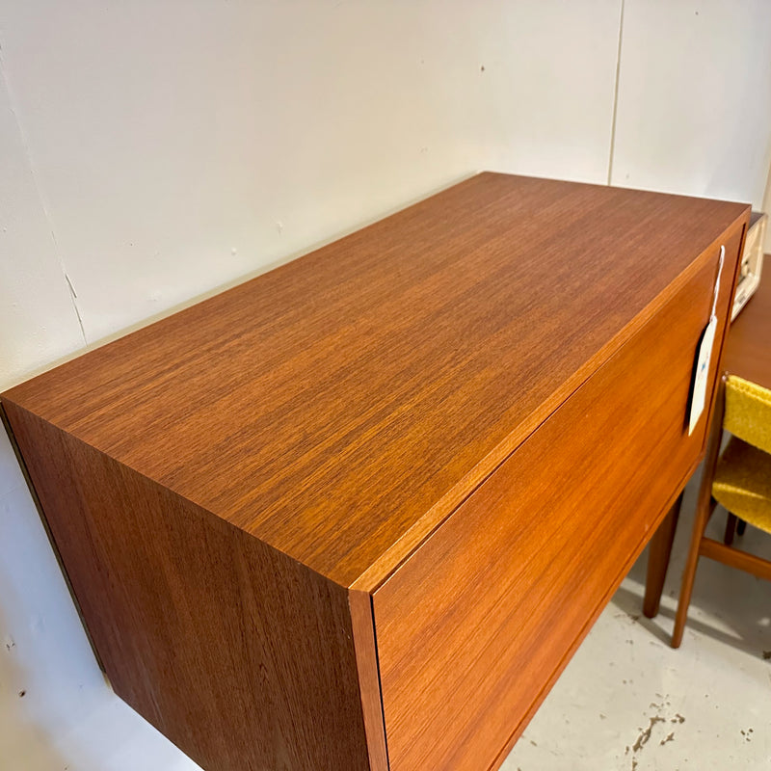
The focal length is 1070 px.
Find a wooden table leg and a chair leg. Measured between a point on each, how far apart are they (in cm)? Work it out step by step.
Wooden table leg: pixel (660, 559), depth ≈ 253.5 cm
Chair leg: pixel (700, 513), depth ≈ 239.1 cm
Offset across the image ≈ 13.6 cm
Depth offset = 253.5 - 239.1 = 14.4 cm
Straight-line distance = sqrt(offset across the image^2 + depth offset^2) = sqrt(13.6^2 + 14.4^2) = 19.8 cm
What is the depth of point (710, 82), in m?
3.08
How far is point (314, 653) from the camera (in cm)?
139.1
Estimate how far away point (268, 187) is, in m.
1.83
